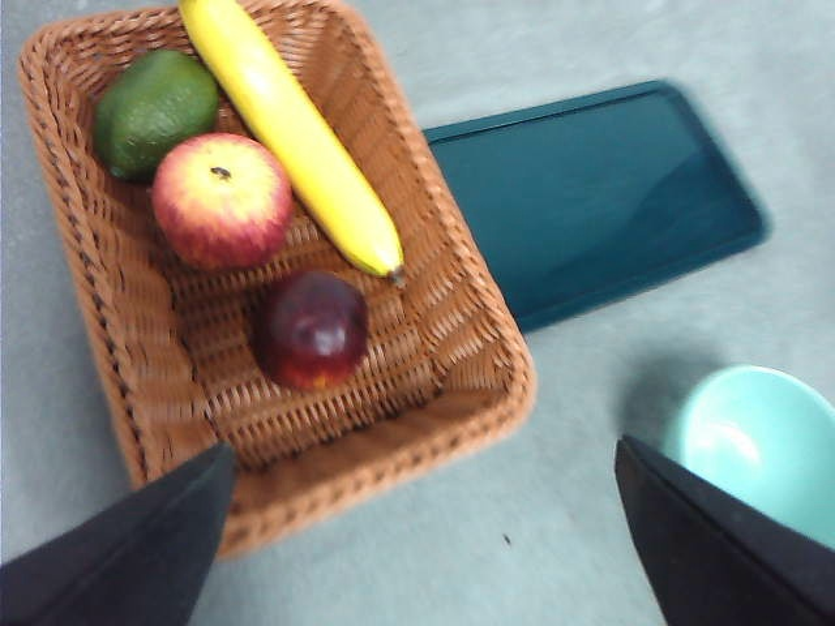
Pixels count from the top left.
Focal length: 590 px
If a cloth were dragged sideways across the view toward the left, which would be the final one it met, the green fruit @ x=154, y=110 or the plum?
the green fruit
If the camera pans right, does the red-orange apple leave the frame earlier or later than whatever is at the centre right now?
earlier
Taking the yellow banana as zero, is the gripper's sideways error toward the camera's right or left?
right
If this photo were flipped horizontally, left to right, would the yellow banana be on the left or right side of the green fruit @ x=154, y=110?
left
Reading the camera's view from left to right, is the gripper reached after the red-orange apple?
yes
